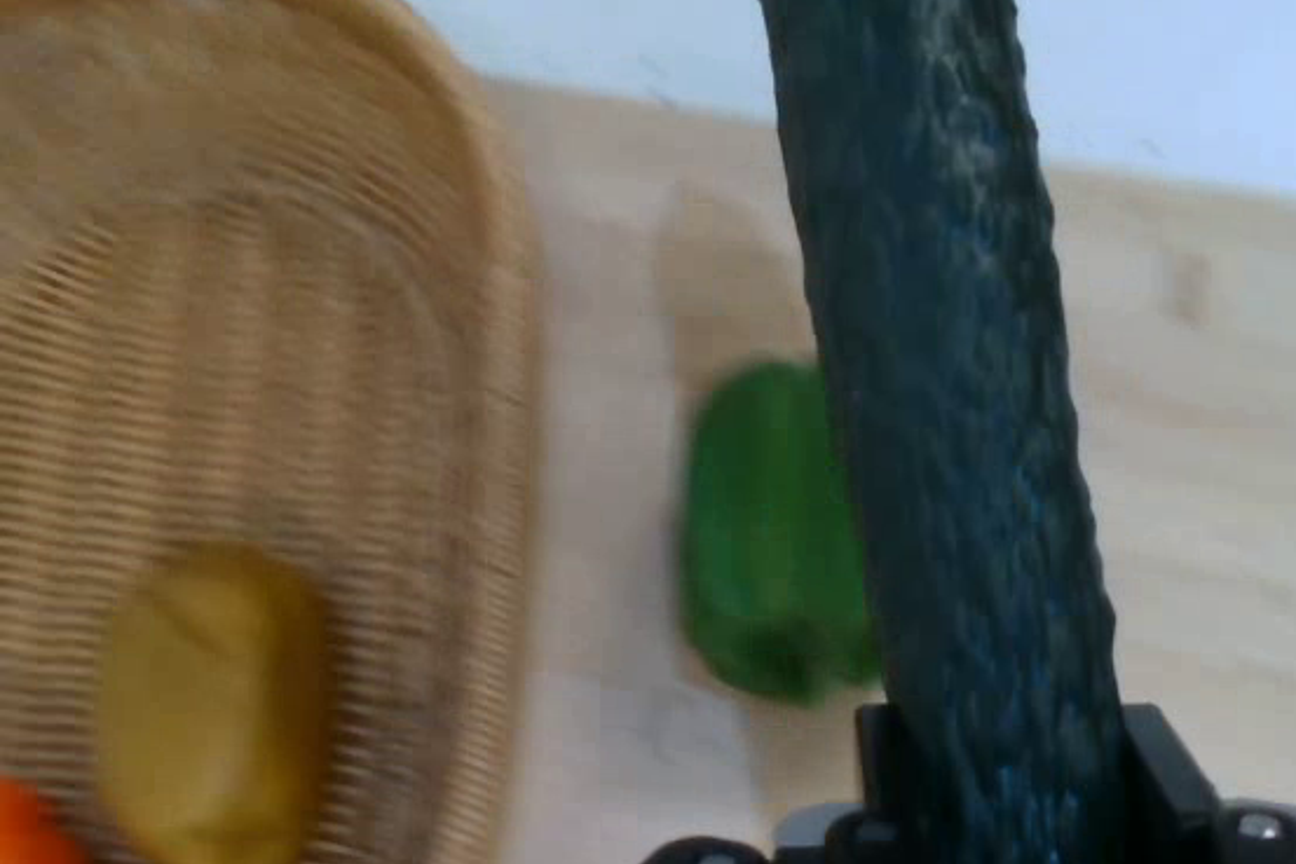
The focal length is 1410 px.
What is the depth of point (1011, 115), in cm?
16.3
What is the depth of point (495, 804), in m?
0.396
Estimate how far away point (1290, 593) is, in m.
0.380
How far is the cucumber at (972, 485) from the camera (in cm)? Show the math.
True size: about 2.6 cm
Edge pixels: (860, 506), (1079, 467)
Apparent size = sqrt((1079 - 860)^2 + (506 - 467)^2) = 222 px
Depth = focal length * true size / apparent size = 1410 * 2.6 / 222 = 16.5 cm
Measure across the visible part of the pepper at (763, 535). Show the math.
True size: about 9.0 cm
Edge pixels: (737, 371), (790, 704)
Apparent size = sqrt((790 - 737)^2 + (704 - 371)^2) = 337 px
